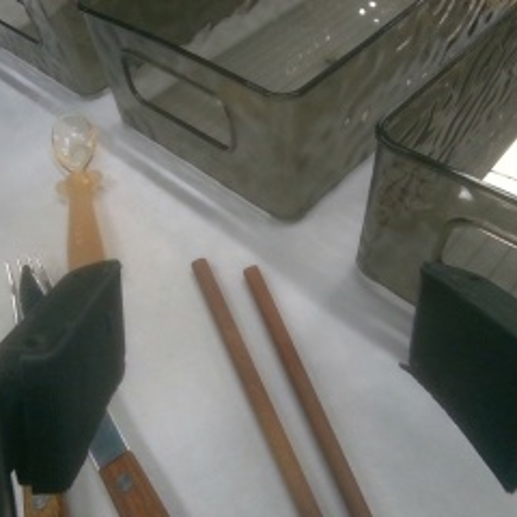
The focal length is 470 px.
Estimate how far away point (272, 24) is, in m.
0.36
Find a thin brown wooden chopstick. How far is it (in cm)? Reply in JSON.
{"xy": [345, 479], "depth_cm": 16.4}
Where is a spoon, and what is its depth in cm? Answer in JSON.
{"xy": [72, 128], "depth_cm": 29.8}
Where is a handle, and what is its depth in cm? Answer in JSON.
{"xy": [126, 479], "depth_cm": 16.4}
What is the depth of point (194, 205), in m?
0.26
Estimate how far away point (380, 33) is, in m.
0.20
